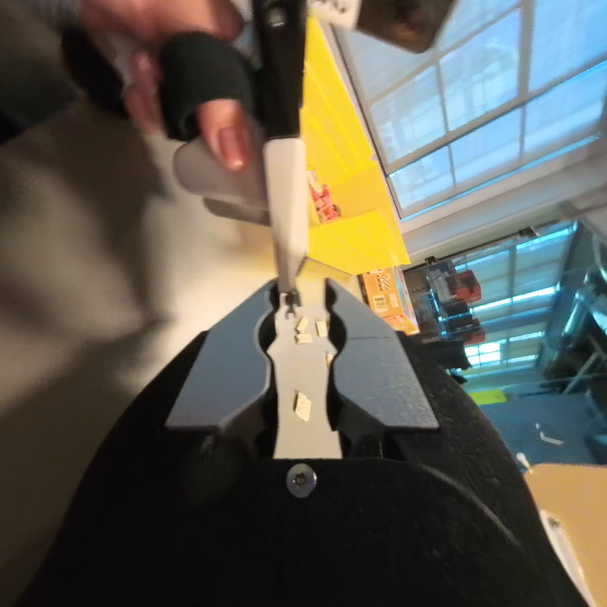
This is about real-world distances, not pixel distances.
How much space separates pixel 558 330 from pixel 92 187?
6.904 meters

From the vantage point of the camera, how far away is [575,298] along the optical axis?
3982mm

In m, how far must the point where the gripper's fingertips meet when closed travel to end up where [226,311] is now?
0.057

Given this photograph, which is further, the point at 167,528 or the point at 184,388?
the point at 184,388

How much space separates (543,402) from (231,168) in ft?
19.528

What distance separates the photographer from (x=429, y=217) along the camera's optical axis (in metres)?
3.431

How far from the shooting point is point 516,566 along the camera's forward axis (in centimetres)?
4.0

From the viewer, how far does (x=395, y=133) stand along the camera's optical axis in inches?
106.80

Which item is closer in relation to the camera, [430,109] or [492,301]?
[430,109]

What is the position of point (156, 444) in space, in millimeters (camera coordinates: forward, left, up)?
(60, 35, -33)

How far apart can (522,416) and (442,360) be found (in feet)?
6.239

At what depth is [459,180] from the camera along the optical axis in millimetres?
3108

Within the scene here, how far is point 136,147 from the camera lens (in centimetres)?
14.8

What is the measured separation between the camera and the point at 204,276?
0.163 metres

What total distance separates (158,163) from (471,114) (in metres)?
3.497

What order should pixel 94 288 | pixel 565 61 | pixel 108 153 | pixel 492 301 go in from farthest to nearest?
pixel 492 301 > pixel 565 61 > pixel 108 153 > pixel 94 288

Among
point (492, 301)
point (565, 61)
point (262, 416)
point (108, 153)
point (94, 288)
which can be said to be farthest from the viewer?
point (492, 301)

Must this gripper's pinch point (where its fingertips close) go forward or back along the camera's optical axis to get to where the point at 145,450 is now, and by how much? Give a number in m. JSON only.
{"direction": "back", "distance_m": 0.094}

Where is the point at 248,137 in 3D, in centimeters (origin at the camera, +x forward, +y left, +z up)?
(10.9, 2.4, 7.1)

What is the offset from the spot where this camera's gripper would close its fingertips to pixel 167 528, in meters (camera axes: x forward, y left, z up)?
(-0.109, 0.023, -0.052)

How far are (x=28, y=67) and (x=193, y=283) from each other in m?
0.114

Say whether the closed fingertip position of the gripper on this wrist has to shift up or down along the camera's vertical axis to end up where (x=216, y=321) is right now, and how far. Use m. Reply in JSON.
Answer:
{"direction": "down", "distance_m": 0.025}

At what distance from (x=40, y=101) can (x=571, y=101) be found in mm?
4044

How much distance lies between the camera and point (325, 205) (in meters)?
0.399

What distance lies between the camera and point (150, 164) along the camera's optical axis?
153 mm

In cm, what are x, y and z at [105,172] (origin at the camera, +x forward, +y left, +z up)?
(12.8, 9.9, 6.6)

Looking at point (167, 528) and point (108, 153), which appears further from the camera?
point (108, 153)
